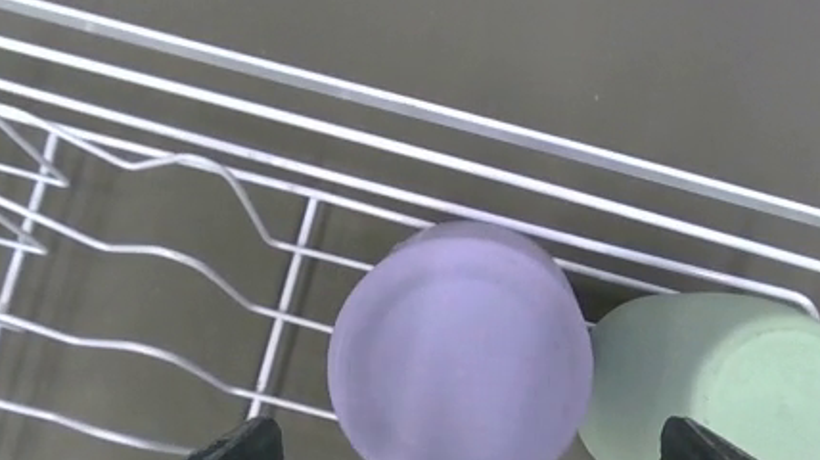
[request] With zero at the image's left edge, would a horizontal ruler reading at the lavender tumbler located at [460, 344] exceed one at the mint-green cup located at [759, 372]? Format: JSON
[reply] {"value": "no"}
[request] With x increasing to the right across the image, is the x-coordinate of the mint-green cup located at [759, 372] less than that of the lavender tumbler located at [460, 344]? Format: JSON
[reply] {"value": "no"}
